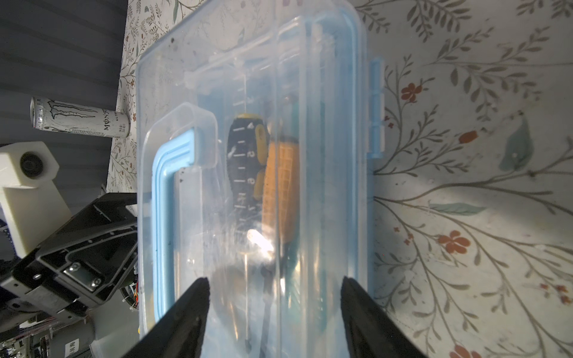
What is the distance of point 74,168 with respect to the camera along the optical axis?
53.7 centimetres

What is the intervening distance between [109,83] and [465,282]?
29.69 inches

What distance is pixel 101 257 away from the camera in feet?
0.599

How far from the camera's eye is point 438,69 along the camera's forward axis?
0.470 ft

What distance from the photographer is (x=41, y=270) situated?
16.2cm

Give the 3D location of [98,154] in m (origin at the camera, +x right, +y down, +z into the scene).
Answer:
(-0.502, -0.052, 0.568)

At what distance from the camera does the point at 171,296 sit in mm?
126

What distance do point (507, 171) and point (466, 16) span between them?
10.0 cm

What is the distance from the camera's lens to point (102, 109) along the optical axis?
1.432 feet

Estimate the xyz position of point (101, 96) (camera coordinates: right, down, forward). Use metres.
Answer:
(-0.461, -0.193, 0.528)

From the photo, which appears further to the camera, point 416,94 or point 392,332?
point 416,94

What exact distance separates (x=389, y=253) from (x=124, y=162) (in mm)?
586

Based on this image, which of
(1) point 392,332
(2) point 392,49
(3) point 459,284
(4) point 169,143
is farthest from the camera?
(2) point 392,49

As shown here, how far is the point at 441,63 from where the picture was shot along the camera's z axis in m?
0.142

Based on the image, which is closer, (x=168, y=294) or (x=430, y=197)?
(x=168, y=294)

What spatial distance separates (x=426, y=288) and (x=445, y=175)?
7.9 cm

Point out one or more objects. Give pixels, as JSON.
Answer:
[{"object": "orange-handled screwdriver", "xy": [280, 186]}, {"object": "yellow-black utility knife", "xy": [248, 161]}]

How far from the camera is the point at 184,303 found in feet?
0.248
